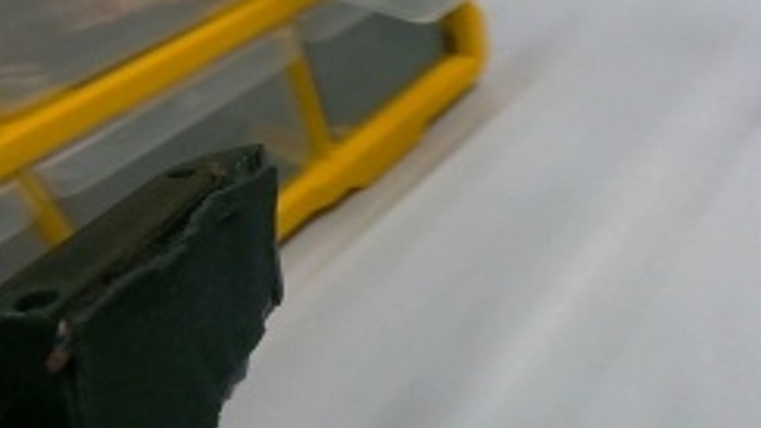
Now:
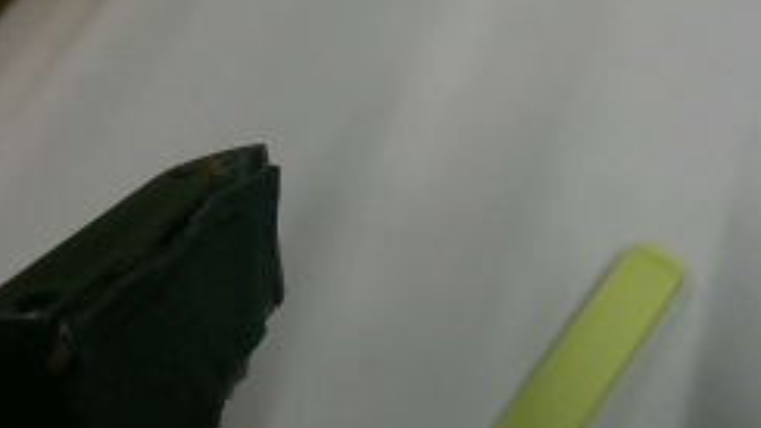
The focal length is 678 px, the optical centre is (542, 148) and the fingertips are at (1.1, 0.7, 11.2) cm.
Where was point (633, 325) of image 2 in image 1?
out of view
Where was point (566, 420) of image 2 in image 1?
out of view
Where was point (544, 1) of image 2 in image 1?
[616, 289]
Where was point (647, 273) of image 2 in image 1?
out of view
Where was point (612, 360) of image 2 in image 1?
out of view
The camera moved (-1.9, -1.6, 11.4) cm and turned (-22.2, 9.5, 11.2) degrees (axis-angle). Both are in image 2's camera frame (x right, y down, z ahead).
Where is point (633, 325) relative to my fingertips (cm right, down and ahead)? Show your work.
In image 1: out of view, so can't triangulate
Depth ≈ 13.4 cm
Right of the camera = (x - centre x) * depth / focal length = (633 - 542) * 13.4 / 678 = 1.8 cm
Down from the camera = (y - centre y) * depth / focal length = (325 - 148) * 13.4 / 678 = 3.5 cm
From the fingertips = (right, down, depth) - fingertips = (1.8, 3.5, 13.4) - (1.1, 0.7, 11.2) = (0.7, 2.8, 2.2) cm
Between the fingers? no
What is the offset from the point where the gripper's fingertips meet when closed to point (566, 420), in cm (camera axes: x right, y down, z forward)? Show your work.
In image 1: out of view, so can't triangulate
Depth ≈ 12.5 cm
Right of the camera = (x - centre x) * depth / focal length = (566 - 542) * 12.5 / 678 = 0.4 cm
Down from the camera = (y - centre y) * depth / focal length = (420 - 148) * 12.5 / 678 = 5.0 cm
From the fingertips = (right, down, depth) - fingertips = (0.4, 5.0, 12.5) - (1.1, 0.7, 11.2) = (-0.7, 4.3, 1.3) cm
Between the fingers? no
